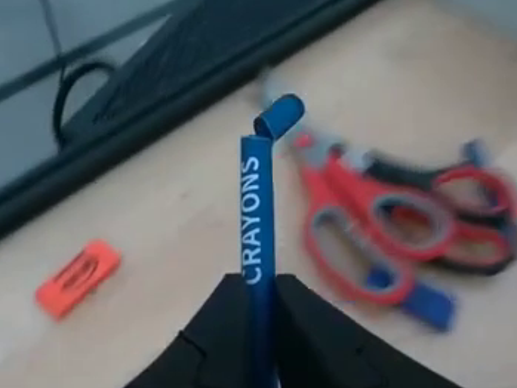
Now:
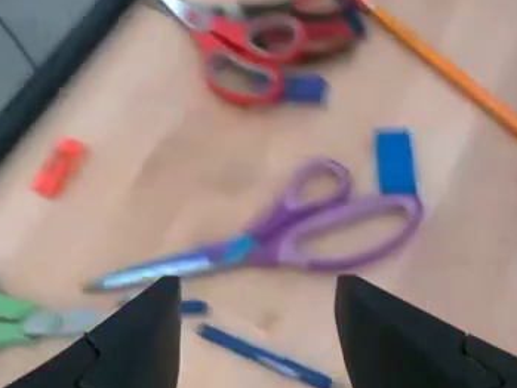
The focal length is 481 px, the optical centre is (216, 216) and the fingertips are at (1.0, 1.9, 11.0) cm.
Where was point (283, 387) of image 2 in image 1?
out of view
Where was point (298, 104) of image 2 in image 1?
[417, 320]
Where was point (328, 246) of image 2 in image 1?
out of view
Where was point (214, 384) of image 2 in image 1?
out of view
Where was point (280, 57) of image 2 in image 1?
[409, 250]
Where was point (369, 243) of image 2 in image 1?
out of view
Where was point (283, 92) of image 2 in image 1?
[405, 301]
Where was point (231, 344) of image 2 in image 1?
out of view
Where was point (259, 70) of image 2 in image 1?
[379, 257]
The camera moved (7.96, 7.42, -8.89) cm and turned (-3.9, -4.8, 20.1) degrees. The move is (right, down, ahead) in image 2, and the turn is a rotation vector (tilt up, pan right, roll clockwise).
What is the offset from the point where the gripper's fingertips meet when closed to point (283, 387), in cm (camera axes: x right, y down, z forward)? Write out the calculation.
In image 1: out of view, so can't triangulate
Depth by eye ≈ 25.5 cm
Right of the camera = (x − centre x) × depth ÷ focal length = (283 − 216) × 25.5 ÷ 481 = 3.6 cm
Down from the camera = (y − centre y) × depth ÷ focal length = (387 − 216) × 25.5 ÷ 481 = 9.1 cm
From the fingertips = (right, down, depth) − fingertips = (3.6, 9.1, 25.5) − (1.0, 1.9, 11.0) = (2.6, 7.2, 14.5) cm
Between the fingers? no
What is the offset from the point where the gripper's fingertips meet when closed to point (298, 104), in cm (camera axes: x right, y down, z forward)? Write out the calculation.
In image 1: (417, 320)
Lens distortion: small
Corrected for the turn = (417, 320) rotated by (3.9, 4.8, -20.1) degrees = (483, 206)
Shift in x = 483 − 298 = 185 px
Pixels from centre = 483 − 216 = 267 px
Depth = (focal length × move right − pixels from centre × move ahead) ÷ shift = (481 × 7.96 − 267 × (-8.89)) ÷ 185 = (3828.76 − (-2373.63)) ÷ 185 = 6202.39 ÷ 185 = 33.5 cm
Right of the camera = (x − centre x) × depth ÷ focal length = (298 − 216) × 33.5 ÷ 481 = 5.7 cm
Down from the camera = (y − centre y) × depth ÷ focal length = (104 − 216) × 33.5 ÷ 481 = -7.8 cm
From the fingertips = (right, down, depth) − fingertips = (5.7, -7.8, 33.5) − (1.0, 1.9, 11.0) = (4.7, -9.7, 22.5) cm
Between the fingers? no
